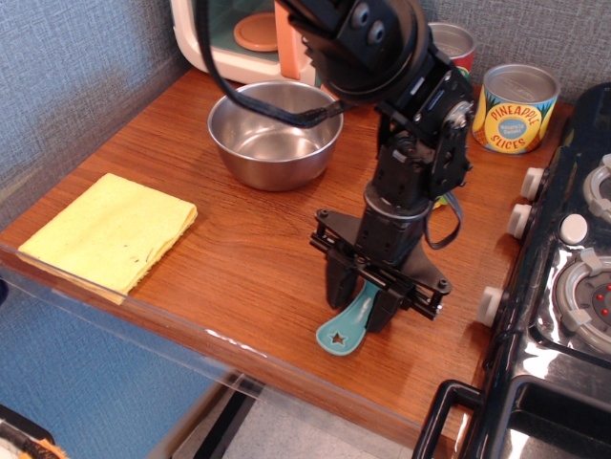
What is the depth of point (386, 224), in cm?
35.1
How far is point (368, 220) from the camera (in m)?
0.359
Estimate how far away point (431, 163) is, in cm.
32.1
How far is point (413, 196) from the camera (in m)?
0.331
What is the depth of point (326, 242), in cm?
40.1
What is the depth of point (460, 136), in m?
0.306
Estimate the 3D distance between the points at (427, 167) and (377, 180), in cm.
3.3
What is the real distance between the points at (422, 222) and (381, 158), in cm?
6.3
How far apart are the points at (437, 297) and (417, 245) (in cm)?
3.9
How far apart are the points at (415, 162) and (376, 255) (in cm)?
7.7
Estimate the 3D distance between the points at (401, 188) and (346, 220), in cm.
7.1
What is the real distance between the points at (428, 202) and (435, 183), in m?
0.028
